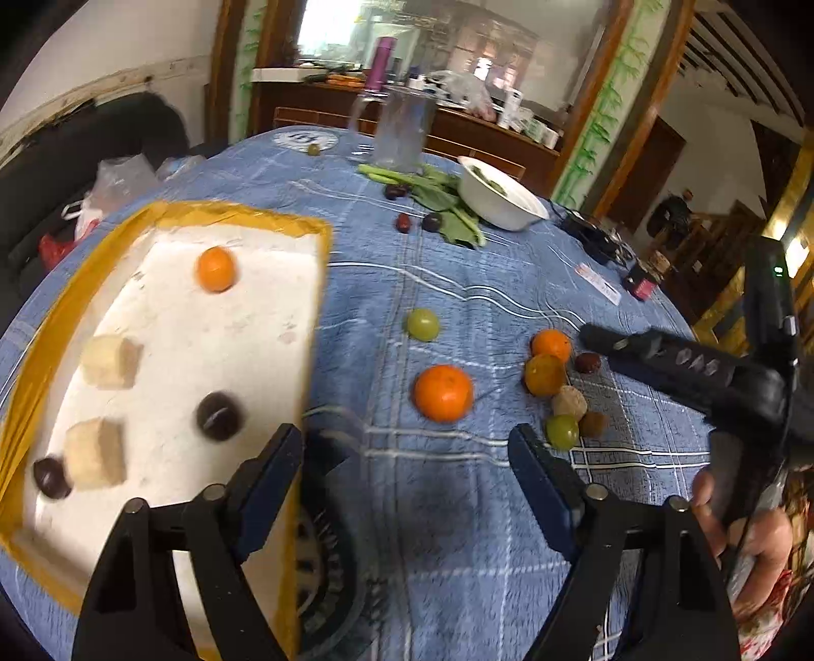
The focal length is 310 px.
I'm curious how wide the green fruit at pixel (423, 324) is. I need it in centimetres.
2.7 cm
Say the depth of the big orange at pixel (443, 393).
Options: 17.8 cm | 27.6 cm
17.8 cm
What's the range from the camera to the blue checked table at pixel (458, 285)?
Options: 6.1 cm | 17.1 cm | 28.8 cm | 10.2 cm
28.8 cm
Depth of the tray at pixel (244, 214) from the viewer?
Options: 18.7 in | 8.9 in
8.9 in
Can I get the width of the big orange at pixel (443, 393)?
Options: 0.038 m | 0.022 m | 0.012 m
0.038 m
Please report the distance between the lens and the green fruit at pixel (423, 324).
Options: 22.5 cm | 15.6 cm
22.5 cm
